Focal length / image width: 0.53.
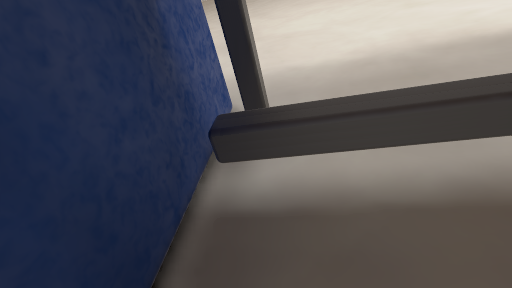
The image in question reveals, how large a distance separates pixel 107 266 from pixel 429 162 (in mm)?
608

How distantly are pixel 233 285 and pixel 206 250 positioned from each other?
0.309ft

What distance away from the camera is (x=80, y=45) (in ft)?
1.24

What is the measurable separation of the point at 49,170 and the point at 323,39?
144.3cm

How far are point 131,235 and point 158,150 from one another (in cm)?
16.0

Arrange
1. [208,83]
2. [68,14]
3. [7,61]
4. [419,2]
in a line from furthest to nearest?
[419,2] → [208,83] → [68,14] → [7,61]

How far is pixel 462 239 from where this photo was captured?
42.9cm

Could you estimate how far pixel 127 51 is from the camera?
1.549ft

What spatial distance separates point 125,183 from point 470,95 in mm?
475

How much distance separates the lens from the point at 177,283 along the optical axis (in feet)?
1.56

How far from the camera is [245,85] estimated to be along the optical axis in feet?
2.30

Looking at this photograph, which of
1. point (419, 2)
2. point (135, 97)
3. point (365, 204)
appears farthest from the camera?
point (419, 2)

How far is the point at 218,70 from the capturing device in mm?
894

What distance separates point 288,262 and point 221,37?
201.6 centimetres

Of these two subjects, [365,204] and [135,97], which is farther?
[365,204]

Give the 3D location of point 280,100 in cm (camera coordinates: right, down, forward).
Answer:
(8.6, -15.3, 98.7)

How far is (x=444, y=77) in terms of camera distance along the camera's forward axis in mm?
857

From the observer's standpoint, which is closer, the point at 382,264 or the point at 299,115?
the point at 299,115

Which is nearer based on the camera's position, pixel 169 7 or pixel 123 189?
pixel 123 189

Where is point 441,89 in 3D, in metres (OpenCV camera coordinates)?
(0.227, -0.067, 0.342)

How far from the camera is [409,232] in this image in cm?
45.8

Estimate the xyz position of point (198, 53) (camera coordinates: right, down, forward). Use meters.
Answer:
(-0.155, -0.245, 0.756)

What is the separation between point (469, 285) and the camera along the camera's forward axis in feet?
1.23
